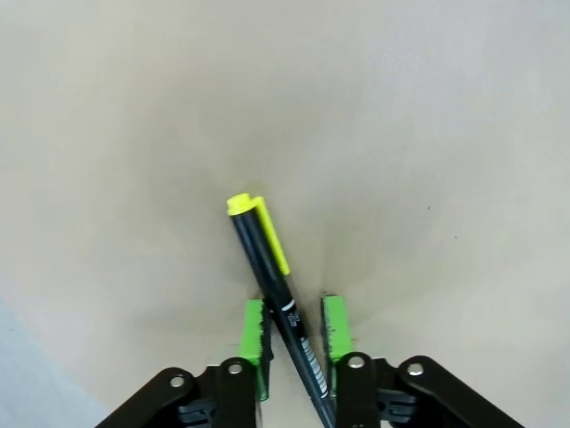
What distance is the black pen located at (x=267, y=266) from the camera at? 14.2 cm
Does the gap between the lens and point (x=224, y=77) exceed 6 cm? yes
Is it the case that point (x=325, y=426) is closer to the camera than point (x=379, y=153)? no
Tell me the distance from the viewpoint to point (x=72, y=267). 15.5 cm
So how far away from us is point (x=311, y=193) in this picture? 14.2 cm
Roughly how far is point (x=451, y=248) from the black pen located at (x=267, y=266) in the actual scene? 7.7 cm
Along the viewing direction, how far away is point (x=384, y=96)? 13.1 cm
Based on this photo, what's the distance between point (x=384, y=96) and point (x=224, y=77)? 6.0 cm
